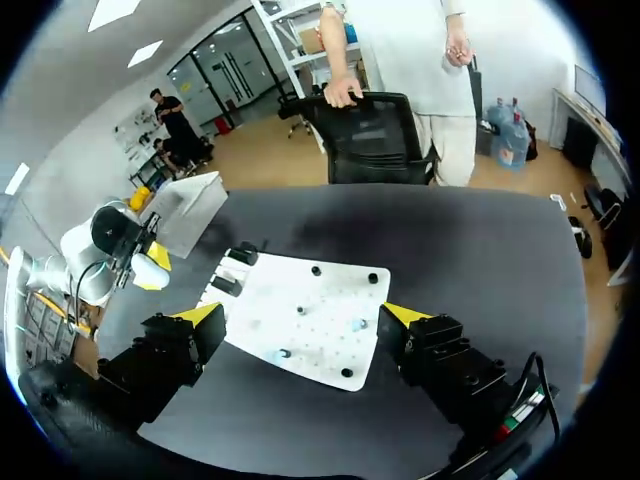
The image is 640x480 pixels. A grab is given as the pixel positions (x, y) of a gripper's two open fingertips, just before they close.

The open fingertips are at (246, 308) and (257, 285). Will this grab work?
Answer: No

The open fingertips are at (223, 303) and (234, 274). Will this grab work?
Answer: Yes

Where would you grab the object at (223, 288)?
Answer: [[225, 300], [235, 278]]

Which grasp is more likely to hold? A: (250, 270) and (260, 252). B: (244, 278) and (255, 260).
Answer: A

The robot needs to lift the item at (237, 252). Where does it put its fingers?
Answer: [[239, 269], [250, 249]]

